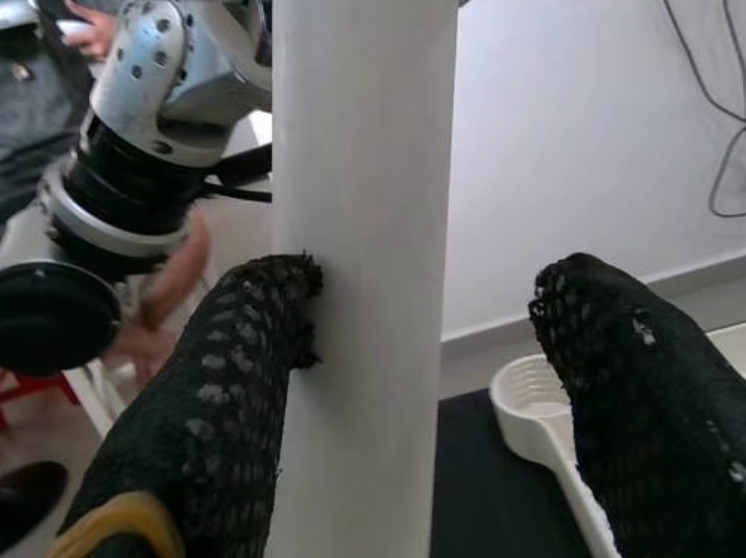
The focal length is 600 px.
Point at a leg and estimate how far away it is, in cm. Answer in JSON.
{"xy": [369, 260], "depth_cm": 10.6}
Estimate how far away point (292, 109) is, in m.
0.111
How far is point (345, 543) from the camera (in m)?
0.112
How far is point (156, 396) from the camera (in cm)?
6.3
